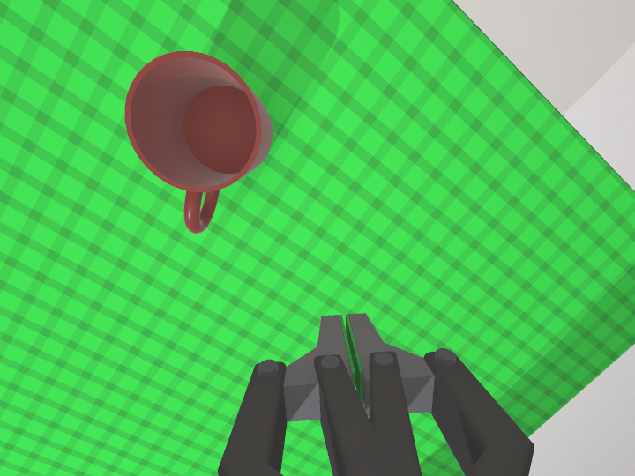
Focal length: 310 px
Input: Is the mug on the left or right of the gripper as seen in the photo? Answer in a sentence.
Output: It's left for the mug.
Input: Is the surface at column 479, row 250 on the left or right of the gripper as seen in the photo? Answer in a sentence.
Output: It's right for the surface at column 479, row 250.
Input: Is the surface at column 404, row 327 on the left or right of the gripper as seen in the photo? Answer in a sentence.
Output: It's right for the surface at column 404, row 327.
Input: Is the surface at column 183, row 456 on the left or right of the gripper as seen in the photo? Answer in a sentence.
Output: It's left for the surface at column 183, row 456.
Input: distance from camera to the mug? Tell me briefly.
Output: 24.4 cm.
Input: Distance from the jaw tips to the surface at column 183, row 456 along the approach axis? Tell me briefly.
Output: About 18.1 cm.
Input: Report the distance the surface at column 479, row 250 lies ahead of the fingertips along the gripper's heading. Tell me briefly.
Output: About 18.7 cm along the axis.
